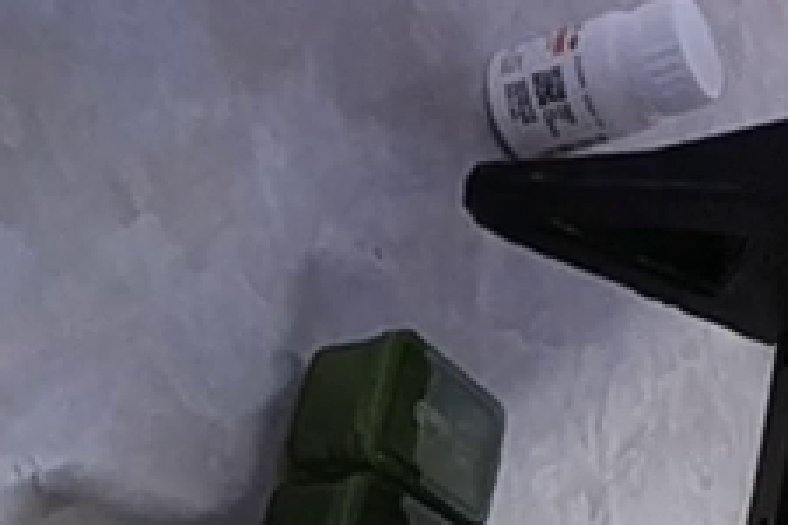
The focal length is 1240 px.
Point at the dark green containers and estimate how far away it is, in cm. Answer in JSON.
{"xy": [383, 495], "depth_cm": 21.6}
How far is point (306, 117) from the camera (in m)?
0.272
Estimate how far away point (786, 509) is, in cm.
21.0
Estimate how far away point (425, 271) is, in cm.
28.9
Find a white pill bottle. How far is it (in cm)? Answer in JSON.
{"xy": [600, 75], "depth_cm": 30.8}
